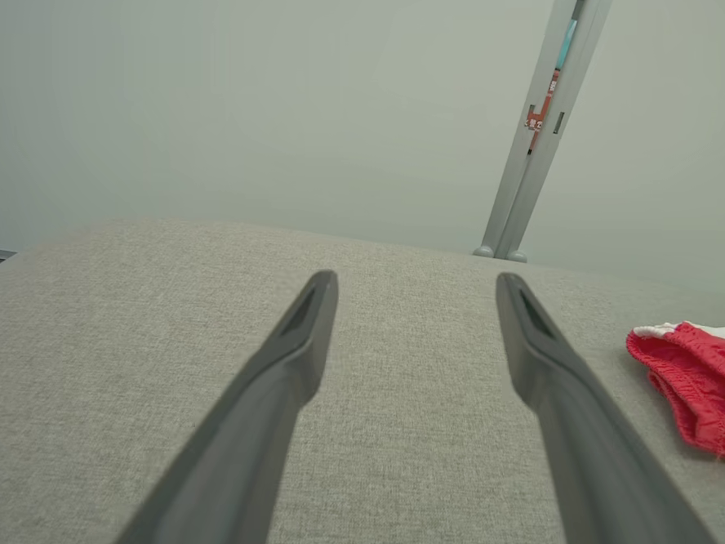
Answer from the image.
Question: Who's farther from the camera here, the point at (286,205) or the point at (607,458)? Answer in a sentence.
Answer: Comparing how far the point at (286,205) and the point at (607,458) are from the camera, the farther is the point at (286,205).

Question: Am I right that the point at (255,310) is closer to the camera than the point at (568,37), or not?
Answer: yes

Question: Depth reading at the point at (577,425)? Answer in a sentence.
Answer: From the lens, the point at (577,425) is about 64 millimeters away.

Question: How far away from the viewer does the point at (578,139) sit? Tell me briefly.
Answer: The scene depth at the point at (578,139) is 625 millimeters.

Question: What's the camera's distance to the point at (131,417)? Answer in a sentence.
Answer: From the lens, the point at (131,417) is about 220 millimeters away.

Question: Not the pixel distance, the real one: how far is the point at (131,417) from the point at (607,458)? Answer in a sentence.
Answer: Going straight from the point at (131,417) to the point at (607,458) covers 231 millimeters.

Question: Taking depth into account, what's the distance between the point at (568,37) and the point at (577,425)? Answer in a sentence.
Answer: The vector from the point at (568,37) to the point at (577,425) has a length of 679 millimeters.

